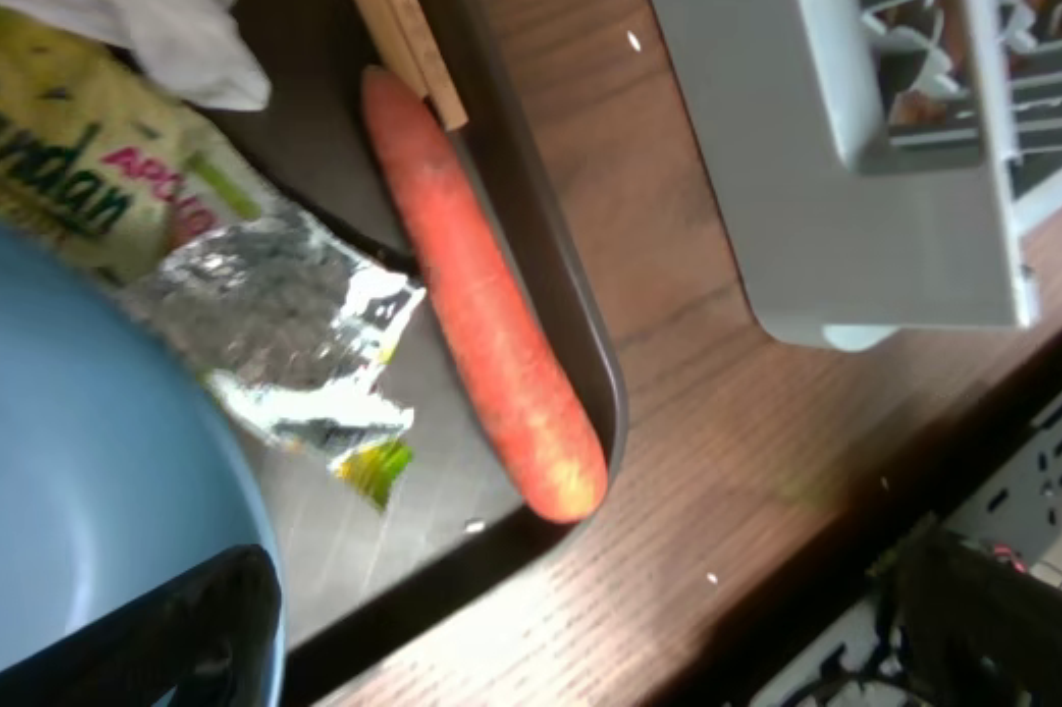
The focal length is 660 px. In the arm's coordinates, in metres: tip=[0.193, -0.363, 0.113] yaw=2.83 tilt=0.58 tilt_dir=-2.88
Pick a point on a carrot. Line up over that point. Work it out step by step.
Carrot: pixel (539, 430)
Where the gripper would land: (401, 402)
Offset right in the picture ≈ 0.031 m
Offset up in the picture ≈ -0.006 m
Picture right, in the arm's axes = (cos(yaw), sin(yaw)) = (cos(2.83), sin(2.83)) = (-0.952, 0.307)
Picture up, in the arm's axes = (-sin(yaw), cos(yaw)) = (-0.307, -0.952)
Move = offset right × picture right + offset up × picture up = 0.031 × (-0.952, 0.307) + (-0.006) × (-0.307, -0.952) = (-0.028, 0.015) m
New position = tip + move = (0.193, -0.363) + (-0.028, 0.015) = (0.165, -0.348) m
Distance to move = √((-0.028)² + 0.015²) = 0.032 m
Lined up already (within 0.02 m)? 0.032 ≥ 0.02, so no
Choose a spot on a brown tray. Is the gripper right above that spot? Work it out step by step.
Brown tray: pixel (386, 571)
Where the gripper would land: (401, 402)
Offset right in the picture ≈ -0.007 m
Offset up in the picture ≈ -0.053 m
Picture right, in the arm's axes = (cos(yaw), sin(yaw)) = (cos(2.83), sin(2.83)) = (-0.952, 0.307)
Picture up, in the arm's axes = (-sin(yaw), cos(yaw)) = (-0.307, -0.952)
Move = offset right × picture right + offset up × picture up = -0.007 × (-0.952, 0.307) + (-0.053) × (-0.307, -0.952) = (0.023, 0.048) m
New position = tip + move = (0.193, -0.363) + (0.023, 0.048) = (0.216, -0.315) m
Distance to move = √(0.023² + 0.048²) = 0.053 m
Lined up (within 0.02 m)? 0.053 ≥ 0.02, so no
